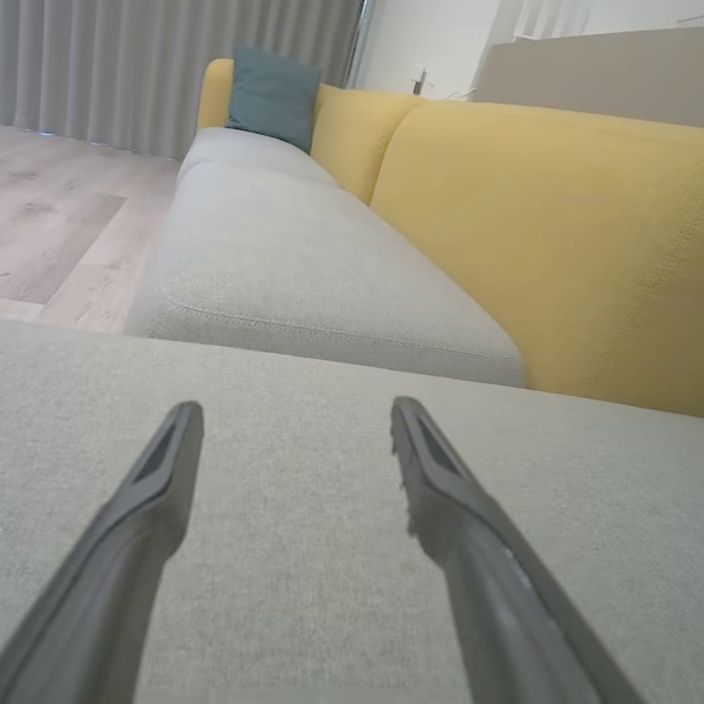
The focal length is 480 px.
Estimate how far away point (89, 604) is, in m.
0.061
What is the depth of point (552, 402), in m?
0.475
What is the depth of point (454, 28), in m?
1.843
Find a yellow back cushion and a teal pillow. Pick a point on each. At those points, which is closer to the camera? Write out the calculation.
Yellow back cushion: pixel (639, 238), depth ≈ 59.6 cm
Teal pillow: pixel (275, 81), depth ≈ 242.7 cm
Compare the depths: 59.6 < 242.7
Closer: yellow back cushion
